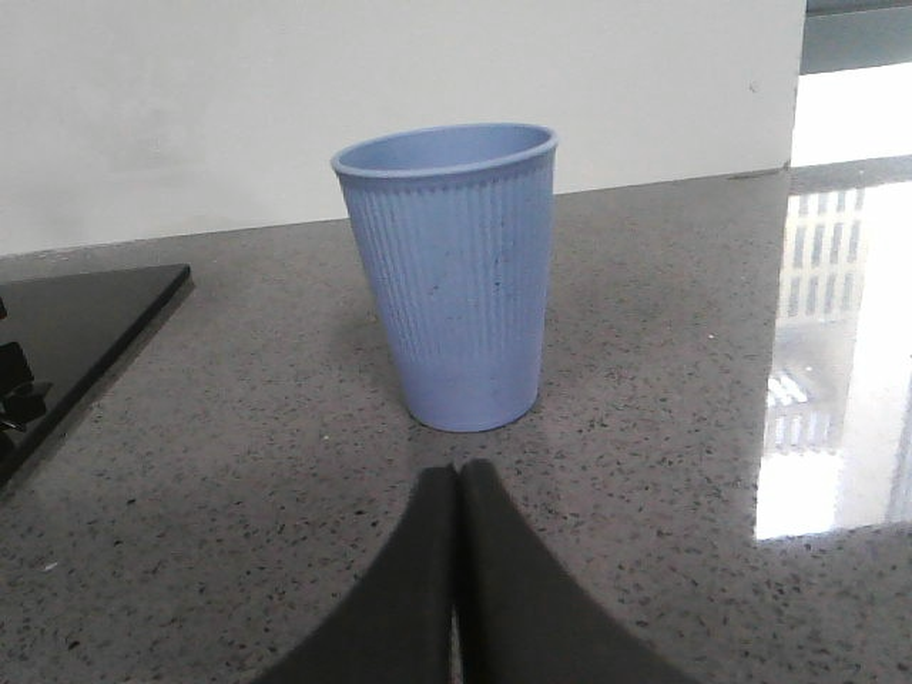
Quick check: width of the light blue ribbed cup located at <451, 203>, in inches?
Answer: 2.6
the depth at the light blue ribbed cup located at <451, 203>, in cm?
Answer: 22.4
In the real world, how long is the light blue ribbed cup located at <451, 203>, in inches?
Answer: 4.9
